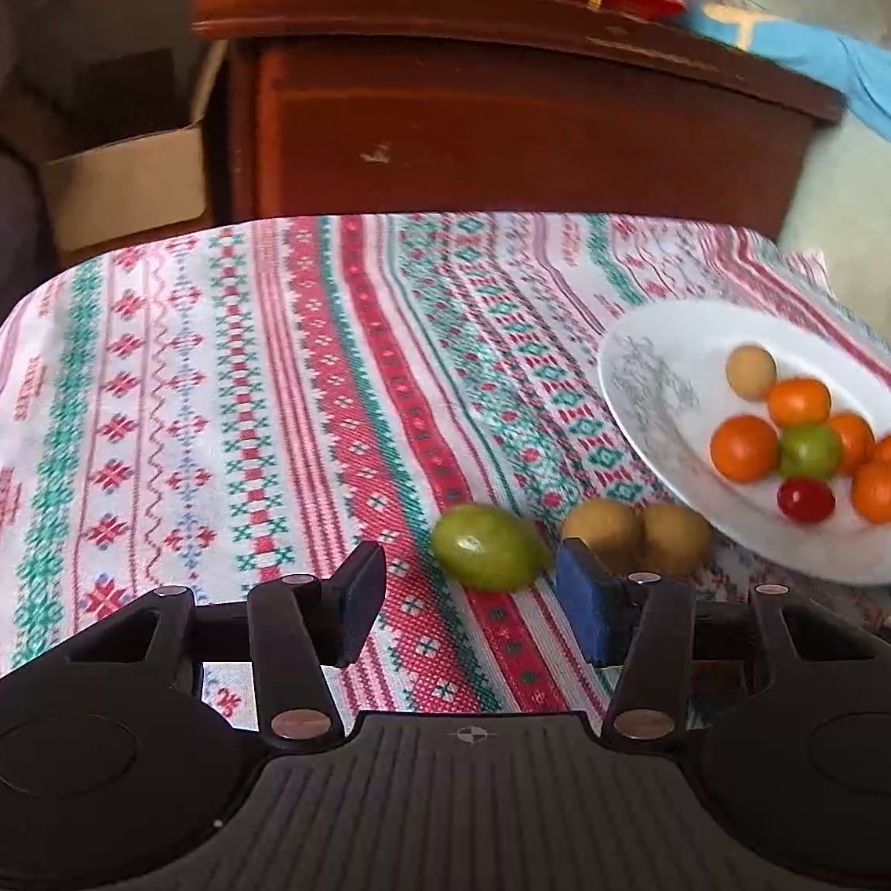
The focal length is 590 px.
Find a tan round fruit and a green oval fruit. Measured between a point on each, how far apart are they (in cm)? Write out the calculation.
Tan round fruit: pixel (610, 528), depth ≈ 18.2 cm
Green oval fruit: pixel (483, 545), depth ≈ 17.4 cm
Gap in the image plane ≈ 4.1 cm
Depth gap = 18.2 - 17.4 = 0.8 cm
Total distance = √(gap in the image plane² + depth gap²) = √(4.1² + 0.8²) = 4.2 cm
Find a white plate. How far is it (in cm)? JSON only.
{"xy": [662, 358], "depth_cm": 29.1}
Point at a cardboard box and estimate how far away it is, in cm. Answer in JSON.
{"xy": [130, 191], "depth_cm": 34.5}
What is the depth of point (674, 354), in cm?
29.7
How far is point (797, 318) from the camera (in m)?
0.367
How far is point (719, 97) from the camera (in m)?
0.342
